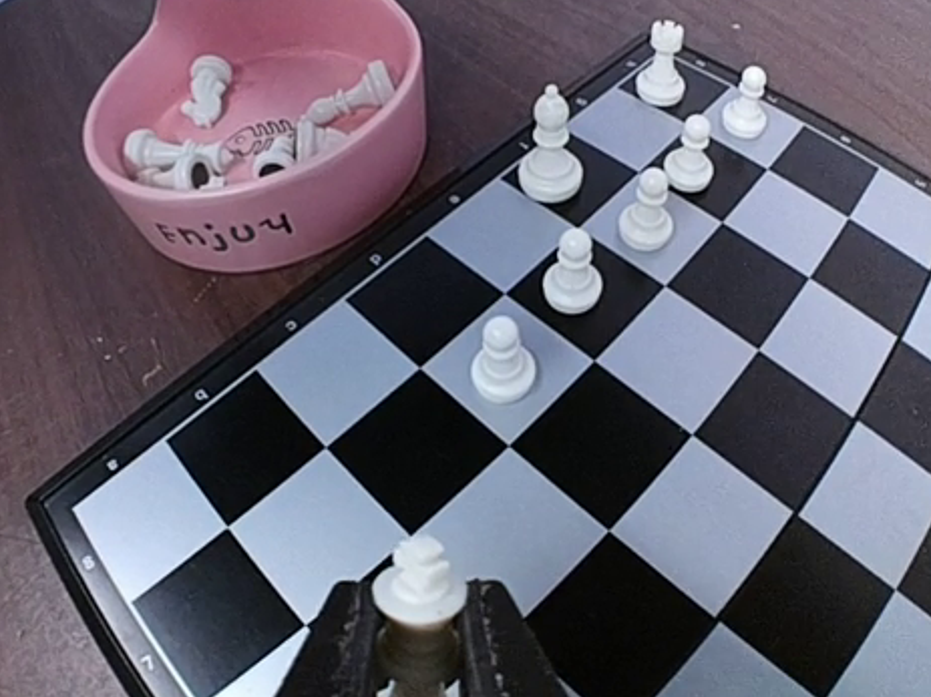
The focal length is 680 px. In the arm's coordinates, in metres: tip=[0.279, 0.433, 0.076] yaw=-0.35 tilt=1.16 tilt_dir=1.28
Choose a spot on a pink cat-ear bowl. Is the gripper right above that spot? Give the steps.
Pink cat-ear bowl: pixel (260, 203)
Going straight down, the gripper lands at: (419, 614)
Error right in the image ~ -0.048 m
Error up in the image ~ 0.122 m
Image right, in the arm's axes = (cos(yaw), sin(yaw)) = (cos(-0.35), sin(-0.35)) = (0.939, -0.343)
Image up, in the arm's axes = (-sin(yaw), cos(yaw)) = (0.343, 0.939)
Move = error right * image right + error up * image up = -0.048 * (0.939, -0.343) + 0.122 * (0.343, 0.939) = (-0.003, 0.131) m
Target = tip + move = (0.279, 0.433) + (-0.003, 0.131) = (0.276, 0.564) m
Length of the move = sqrt((-0.003)**2 + 0.131**2) = 0.131 m
Lined up (within 0.02 m)? 0.131 >= 0.02, so no
